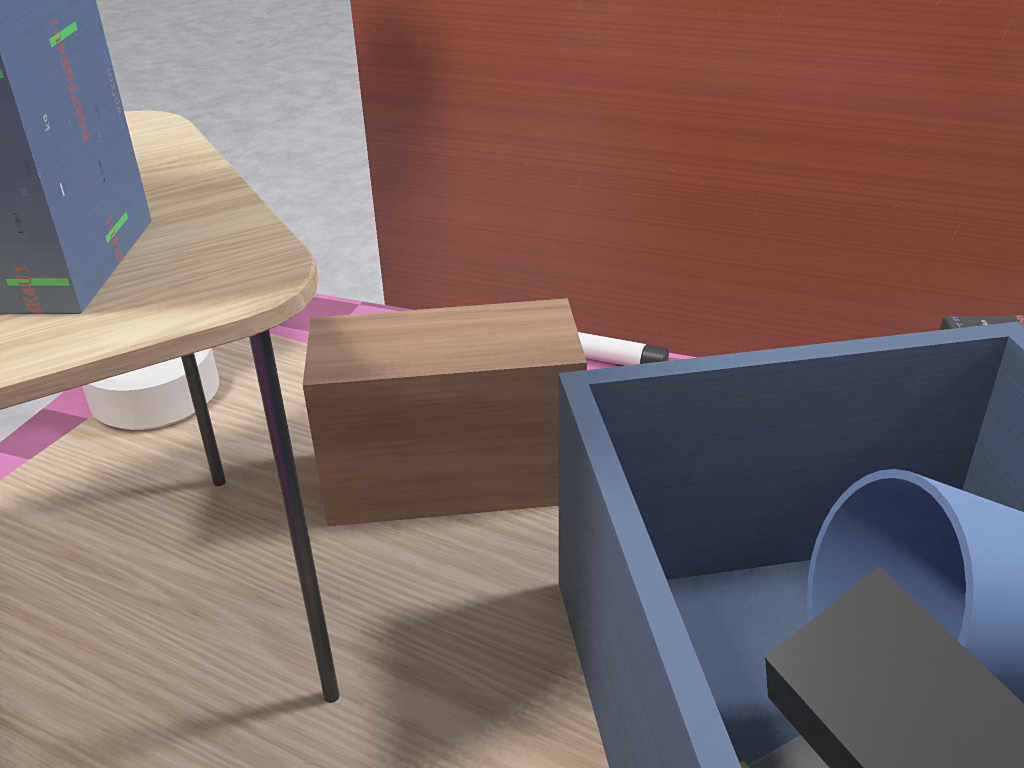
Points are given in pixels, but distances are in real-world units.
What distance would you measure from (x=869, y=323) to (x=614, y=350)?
0.36 metres

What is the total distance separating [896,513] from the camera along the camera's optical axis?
0.36 meters

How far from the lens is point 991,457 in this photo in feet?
1.44

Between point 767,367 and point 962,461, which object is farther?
point 962,461

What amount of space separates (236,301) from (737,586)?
27.6 centimetres

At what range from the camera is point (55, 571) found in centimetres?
48.5

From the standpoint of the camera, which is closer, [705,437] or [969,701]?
[969,701]

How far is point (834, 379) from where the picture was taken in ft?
1.36

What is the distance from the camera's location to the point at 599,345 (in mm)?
618

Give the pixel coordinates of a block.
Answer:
[438, 409]

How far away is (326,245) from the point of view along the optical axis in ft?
7.48

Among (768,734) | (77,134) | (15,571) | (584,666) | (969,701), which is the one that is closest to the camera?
(969,701)

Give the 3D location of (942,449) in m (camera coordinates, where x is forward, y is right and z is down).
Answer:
(0.447, 0.194, 0.029)

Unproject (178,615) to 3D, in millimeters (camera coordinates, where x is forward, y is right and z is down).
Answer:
(460, -154, 107)

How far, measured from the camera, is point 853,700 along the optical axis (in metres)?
0.27

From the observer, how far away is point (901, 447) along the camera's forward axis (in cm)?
44.2

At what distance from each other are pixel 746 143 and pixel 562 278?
221 mm

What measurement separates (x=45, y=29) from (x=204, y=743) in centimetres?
27.6
